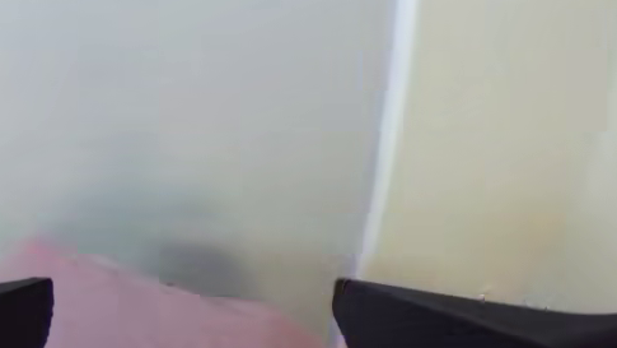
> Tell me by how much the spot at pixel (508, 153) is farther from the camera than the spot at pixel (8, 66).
Approximately 305 millimetres.
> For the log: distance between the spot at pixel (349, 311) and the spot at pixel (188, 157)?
Approximately 452 millimetres.
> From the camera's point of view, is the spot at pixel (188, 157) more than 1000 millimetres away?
Nope.
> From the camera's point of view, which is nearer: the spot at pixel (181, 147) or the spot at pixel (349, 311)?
The spot at pixel (349, 311).
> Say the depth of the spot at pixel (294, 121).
Approximately 581 millimetres.
